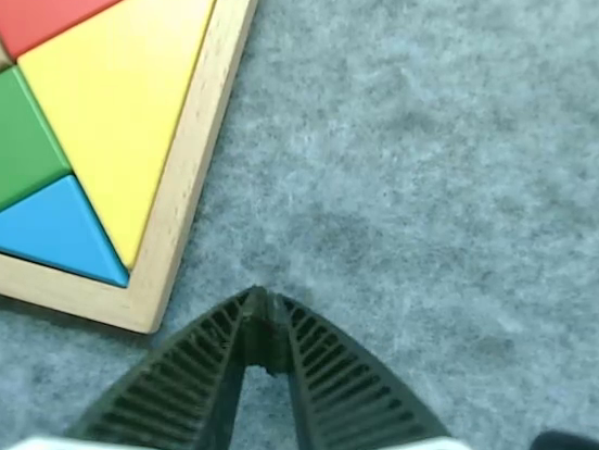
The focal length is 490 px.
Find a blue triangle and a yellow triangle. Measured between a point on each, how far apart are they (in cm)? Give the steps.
Blue triangle: at (51, 228), depth ≈ 12.6 cm
Yellow triangle: at (109, 82), depth ≈ 13.2 cm
Gap across the image ≈ 4.1 cm
Depth gap = 13.2 - 12.6 = 0.6 cm
Total distance = sqrt(gap across the image^2 + depth gap^2) = sqrt(4.1^2 + 0.6^2) = 4.1 cm
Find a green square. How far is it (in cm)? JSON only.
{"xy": [0, 152], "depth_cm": 12.9}
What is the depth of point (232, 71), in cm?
13.6
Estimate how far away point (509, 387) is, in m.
0.128
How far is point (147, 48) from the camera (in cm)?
13.3
